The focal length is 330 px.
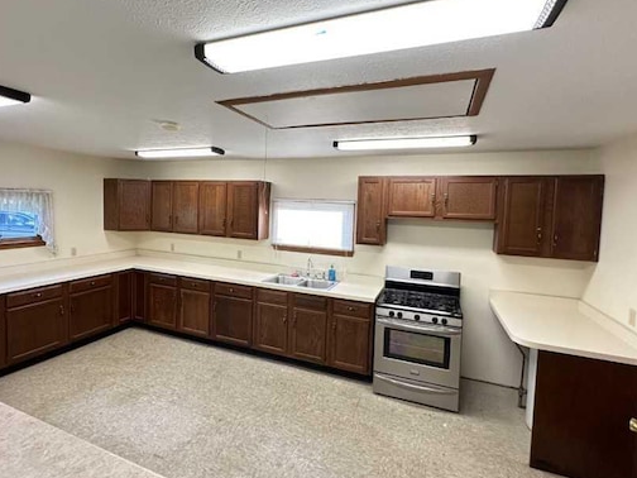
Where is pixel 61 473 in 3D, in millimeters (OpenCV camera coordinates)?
(-862, 781, 1099)

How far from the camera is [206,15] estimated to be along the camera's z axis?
1.06 metres

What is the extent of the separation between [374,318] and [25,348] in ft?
12.0

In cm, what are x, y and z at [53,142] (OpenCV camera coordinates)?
(-293, -107, 346)

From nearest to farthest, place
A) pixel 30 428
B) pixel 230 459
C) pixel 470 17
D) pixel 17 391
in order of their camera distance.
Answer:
pixel 470 17, pixel 30 428, pixel 230 459, pixel 17 391

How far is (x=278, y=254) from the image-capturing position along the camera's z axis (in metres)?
4.57

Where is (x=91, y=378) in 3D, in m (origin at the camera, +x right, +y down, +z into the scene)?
(-2.28, 1.39, 3.27)

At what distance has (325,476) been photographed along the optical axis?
7.64 feet

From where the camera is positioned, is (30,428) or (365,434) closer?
(30,428)

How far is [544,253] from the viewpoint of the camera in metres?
3.28

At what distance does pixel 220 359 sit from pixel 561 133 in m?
3.96

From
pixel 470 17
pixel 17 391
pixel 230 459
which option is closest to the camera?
pixel 470 17

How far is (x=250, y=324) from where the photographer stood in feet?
13.3

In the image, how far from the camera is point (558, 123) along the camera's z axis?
7.85ft

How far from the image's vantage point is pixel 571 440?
2.51 meters

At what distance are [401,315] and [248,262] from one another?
2.33 m

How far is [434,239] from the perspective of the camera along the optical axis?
3860 mm

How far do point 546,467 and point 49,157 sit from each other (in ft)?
19.1

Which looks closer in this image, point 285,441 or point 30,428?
point 30,428

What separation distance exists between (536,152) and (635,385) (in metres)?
2.13

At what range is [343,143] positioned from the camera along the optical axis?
322 centimetres

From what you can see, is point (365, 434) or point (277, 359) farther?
point (277, 359)

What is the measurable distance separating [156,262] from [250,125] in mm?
3289
